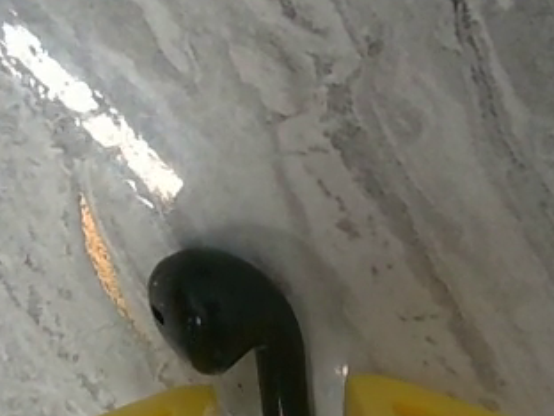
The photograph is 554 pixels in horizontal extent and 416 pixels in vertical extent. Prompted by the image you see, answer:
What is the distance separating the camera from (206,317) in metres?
0.084

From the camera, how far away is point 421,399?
0.085m

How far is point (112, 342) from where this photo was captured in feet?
0.330

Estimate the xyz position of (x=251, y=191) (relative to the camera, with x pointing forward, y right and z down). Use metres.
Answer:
(0.088, -0.003, -0.002)

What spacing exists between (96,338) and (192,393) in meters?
0.021

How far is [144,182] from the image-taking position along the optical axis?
0.297 ft

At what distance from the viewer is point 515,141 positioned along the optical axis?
80mm

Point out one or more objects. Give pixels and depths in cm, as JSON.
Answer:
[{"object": "earbud", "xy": [217, 308], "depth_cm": 8.4}, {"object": "table", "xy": [501, 77], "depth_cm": 7.7}]

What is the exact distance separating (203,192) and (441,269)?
3.1 centimetres

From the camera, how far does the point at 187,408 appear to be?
0.276ft

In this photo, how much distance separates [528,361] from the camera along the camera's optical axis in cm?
8.9

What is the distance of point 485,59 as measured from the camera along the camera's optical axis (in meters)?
0.077

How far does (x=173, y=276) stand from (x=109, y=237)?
0.014 metres

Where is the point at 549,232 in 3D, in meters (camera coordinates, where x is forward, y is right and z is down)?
(0.083, 0.032, 0.003)
